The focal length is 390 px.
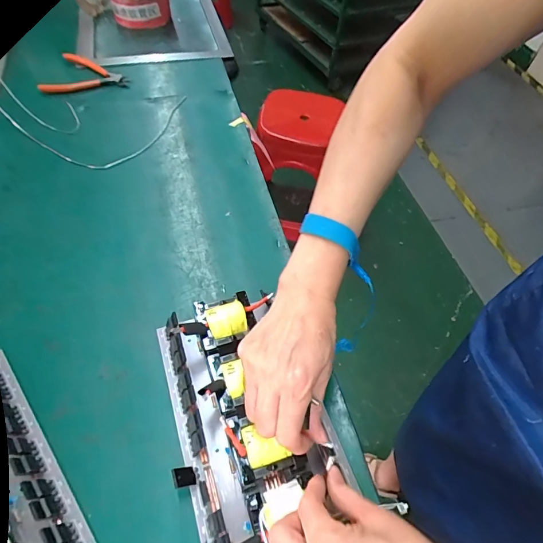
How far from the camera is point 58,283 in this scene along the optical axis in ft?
1.461

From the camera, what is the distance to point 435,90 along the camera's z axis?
0.322 metres

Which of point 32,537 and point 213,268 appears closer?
point 32,537

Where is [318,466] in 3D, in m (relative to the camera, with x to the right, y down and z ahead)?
(0.041, 0.173, 0.348)

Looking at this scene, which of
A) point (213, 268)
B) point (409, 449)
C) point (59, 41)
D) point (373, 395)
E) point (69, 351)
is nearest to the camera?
point (69, 351)

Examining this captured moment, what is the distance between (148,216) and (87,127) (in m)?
0.218

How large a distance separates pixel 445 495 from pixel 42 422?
0.647 meters

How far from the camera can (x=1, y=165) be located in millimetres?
560

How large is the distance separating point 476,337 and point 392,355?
0.834 metres

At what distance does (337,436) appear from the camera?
1.217 feet

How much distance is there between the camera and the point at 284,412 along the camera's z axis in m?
0.292

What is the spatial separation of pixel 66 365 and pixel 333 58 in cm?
236.8

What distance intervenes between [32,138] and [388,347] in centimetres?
116.1

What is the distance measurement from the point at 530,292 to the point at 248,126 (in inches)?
18.77

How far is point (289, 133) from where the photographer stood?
4.026 feet

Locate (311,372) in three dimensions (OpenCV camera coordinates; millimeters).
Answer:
(30, 76, 295)

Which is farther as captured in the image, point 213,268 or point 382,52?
point 213,268

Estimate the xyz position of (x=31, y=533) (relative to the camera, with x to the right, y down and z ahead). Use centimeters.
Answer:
(-19.0, 20.7, 31.0)

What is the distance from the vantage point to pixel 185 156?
0.598 meters

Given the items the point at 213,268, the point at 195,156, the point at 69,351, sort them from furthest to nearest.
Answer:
the point at 195,156
the point at 213,268
the point at 69,351

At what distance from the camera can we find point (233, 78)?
2295 millimetres

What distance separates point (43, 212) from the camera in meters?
0.520

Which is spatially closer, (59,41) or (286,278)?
(286,278)
